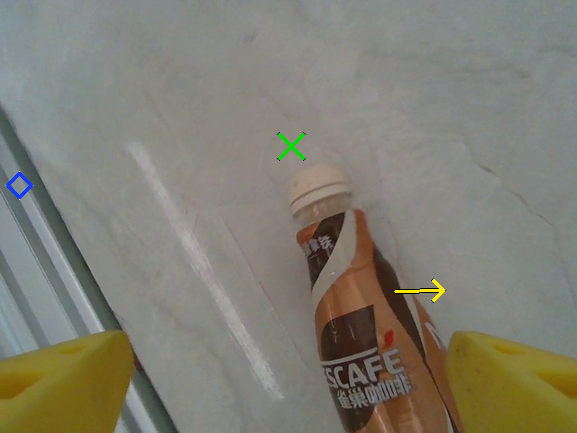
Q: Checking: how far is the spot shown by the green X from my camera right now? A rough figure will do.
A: about 0.21 m
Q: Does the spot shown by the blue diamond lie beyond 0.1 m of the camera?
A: yes
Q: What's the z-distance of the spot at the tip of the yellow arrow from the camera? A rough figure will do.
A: about 0.19 m
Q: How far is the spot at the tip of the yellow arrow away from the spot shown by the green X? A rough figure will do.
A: about 0.12 m
